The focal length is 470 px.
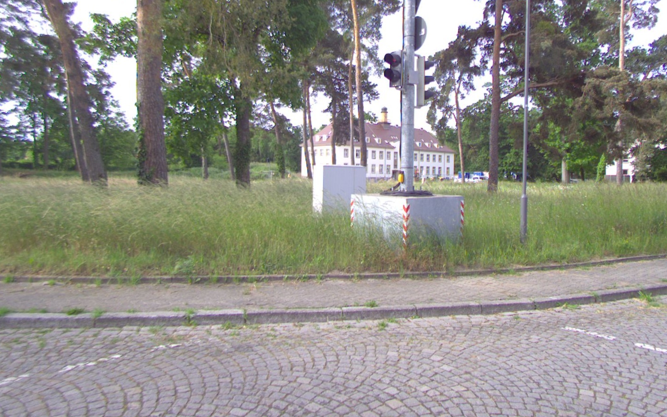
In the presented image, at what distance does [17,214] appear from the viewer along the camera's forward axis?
741cm

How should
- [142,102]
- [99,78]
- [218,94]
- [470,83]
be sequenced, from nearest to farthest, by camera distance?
[142,102]
[218,94]
[99,78]
[470,83]

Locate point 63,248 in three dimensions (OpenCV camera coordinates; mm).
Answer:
(-3823, 545, 6814)

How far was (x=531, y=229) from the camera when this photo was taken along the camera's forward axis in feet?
27.0

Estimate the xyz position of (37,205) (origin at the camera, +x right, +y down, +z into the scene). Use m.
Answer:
(-4.80, -0.06, 7.75)

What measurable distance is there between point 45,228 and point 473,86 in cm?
7293

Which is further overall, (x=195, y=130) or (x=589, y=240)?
(x=195, y=130)

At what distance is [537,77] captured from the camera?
23407mm

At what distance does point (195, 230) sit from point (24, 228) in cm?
256

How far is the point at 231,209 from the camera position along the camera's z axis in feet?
26.9

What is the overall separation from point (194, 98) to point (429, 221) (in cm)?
1538

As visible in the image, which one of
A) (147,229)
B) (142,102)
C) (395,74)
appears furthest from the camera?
(142,102)

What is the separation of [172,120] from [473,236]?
1442 centimetres

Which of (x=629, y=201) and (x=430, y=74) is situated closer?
(x=430, y=74)

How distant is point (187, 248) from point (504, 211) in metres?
6.46

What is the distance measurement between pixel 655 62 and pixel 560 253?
61601 mm

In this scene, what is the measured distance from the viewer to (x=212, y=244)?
7.12m

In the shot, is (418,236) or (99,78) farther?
(99,78)

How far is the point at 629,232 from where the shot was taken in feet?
31.2

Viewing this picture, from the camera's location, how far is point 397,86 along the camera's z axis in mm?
7851

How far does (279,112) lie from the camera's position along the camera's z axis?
2385 inches

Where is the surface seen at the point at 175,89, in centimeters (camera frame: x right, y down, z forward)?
(-581, -421, 1712)

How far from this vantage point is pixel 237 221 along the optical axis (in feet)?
24.4
